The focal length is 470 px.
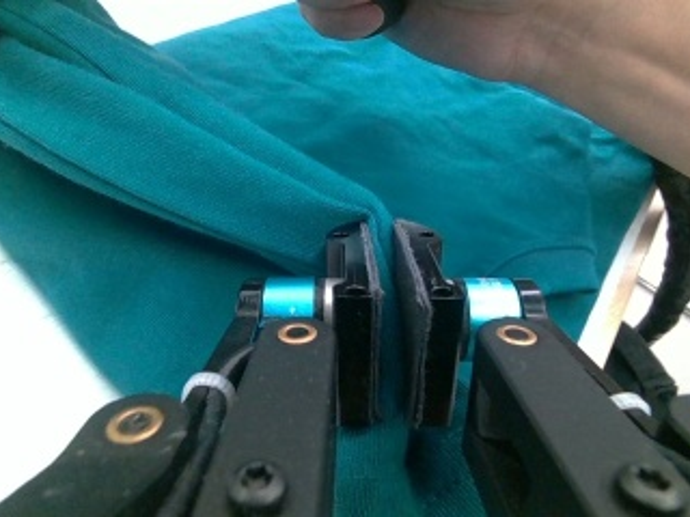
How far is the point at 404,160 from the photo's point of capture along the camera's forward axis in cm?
19.6

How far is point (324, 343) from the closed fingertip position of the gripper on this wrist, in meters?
0.046

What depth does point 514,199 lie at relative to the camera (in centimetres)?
19.0

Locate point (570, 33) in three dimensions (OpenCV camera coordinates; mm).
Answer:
(79, -79, 163)

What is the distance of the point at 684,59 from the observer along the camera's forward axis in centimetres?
15.5

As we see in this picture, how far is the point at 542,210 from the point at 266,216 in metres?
0.117

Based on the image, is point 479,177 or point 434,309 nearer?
point 434,309

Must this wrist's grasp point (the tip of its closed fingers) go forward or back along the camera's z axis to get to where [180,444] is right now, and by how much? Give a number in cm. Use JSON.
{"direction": "back", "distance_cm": 5.9}

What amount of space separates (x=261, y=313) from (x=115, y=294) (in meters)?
0.071

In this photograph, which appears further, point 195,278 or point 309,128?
point 309,128

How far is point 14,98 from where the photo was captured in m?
0.133

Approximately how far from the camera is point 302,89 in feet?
0.706

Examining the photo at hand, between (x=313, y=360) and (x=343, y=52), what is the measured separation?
8.66 inches

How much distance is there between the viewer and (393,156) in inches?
7.73

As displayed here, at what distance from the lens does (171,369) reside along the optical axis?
12.0 centimetres

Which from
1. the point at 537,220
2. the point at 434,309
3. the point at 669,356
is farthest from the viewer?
the point at 669,356

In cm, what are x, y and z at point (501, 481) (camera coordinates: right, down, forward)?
(2.3, 3.3, 6.9)

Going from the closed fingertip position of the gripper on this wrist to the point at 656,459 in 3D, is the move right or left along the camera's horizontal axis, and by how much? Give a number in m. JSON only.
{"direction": "right", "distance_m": 0.024}

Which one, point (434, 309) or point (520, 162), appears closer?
point (434, 309)

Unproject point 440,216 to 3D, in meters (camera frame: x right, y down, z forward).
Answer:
(0.037, -0.016, 0.182)

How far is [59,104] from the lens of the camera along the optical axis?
132 mm

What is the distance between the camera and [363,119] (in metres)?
0.205

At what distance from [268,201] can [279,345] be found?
0.067m

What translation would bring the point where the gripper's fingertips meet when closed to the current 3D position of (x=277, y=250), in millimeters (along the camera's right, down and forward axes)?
(-28, -8, 18)

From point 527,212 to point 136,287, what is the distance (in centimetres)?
14.5

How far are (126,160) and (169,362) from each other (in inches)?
2.26

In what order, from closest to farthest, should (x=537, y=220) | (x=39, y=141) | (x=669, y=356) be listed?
(x=39, y=141) < (x=537, y=220) < (x=669, y=356)
